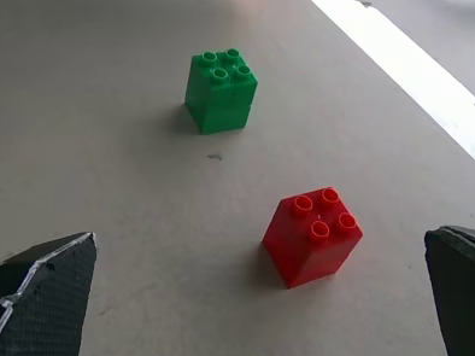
(1) Do you know how wide the green cube @ (222, 85) is? Use a full sentence.
Solution: The span of the green cube @ (222, 85) from edge to edge is 4.0 centimetres.
(2) Camera distance of the green cube @ (222, 85)? Use a full sentence.
Solution: The depth of the green cube @ (222, 85) is 26.2 centimetres.
(3) Find the real distance, not the image one, between the green cube @ (222, 85) and the red cube @ (310, 235). Use a full sentence.
Solution: The segment joining the green cube @ (222, 85) and the red cube @ (310, 235) has a length of 10.4 centimetres.
